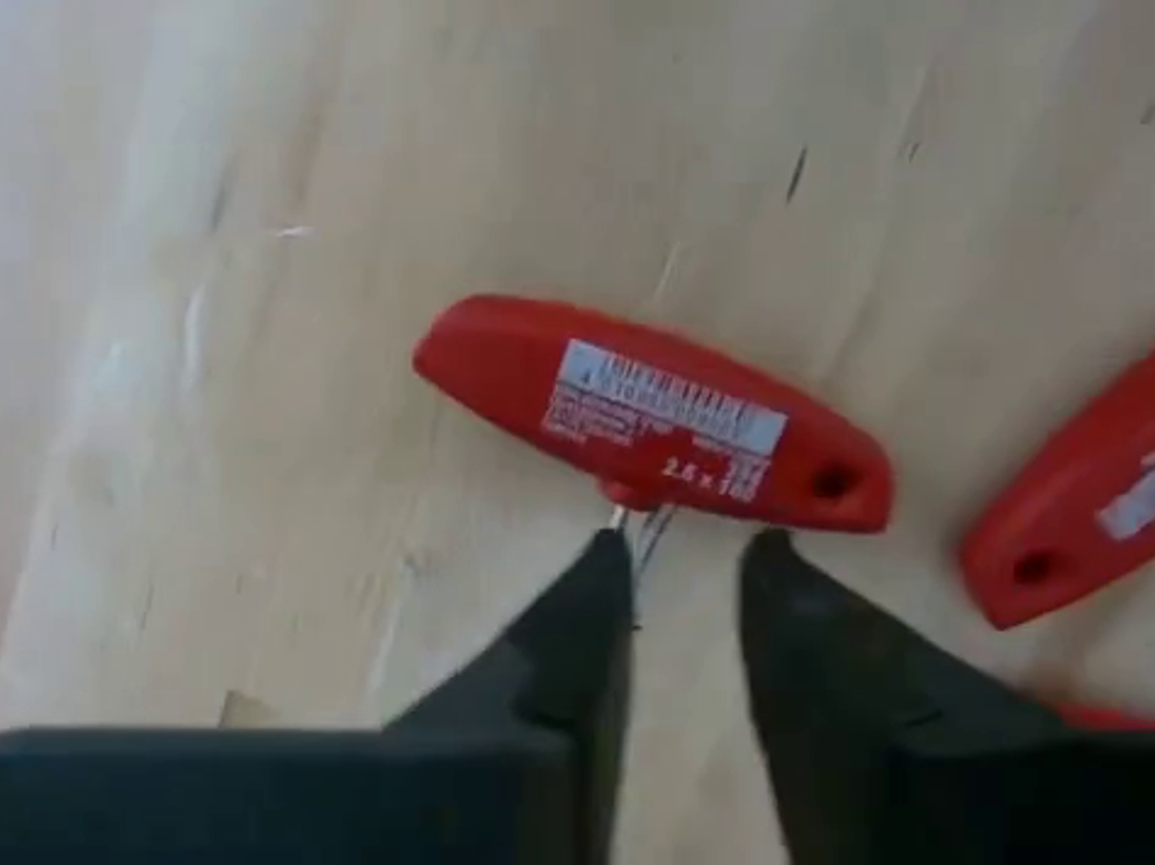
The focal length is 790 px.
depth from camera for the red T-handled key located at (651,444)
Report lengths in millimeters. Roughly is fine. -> 111 millimeters
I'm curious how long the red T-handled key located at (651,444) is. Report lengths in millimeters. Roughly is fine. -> 72 millimeters
